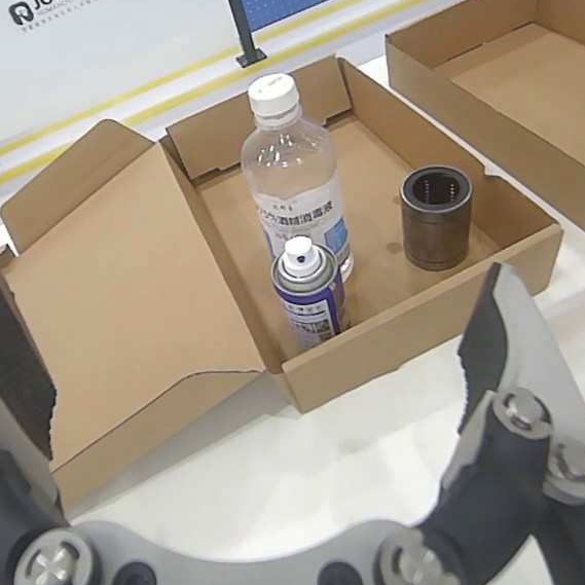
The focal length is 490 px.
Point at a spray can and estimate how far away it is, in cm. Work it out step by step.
Location: (308, 295)
Edges: (280, 301), (343, 276)
Span in pixels = sqrt((343 - 280)**2 + (301 - 276)**2) = 68 px
Physical span ~ 4.3 cm
Depth = focal length * physical span / span in pixels = 490 * 4.3 / 68 = 31.0 cm
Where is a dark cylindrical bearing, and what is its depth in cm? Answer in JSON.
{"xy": [434, 214], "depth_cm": 35.1}
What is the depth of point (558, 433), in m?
0.080
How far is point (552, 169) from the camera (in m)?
0.381
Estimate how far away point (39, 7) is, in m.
2.133
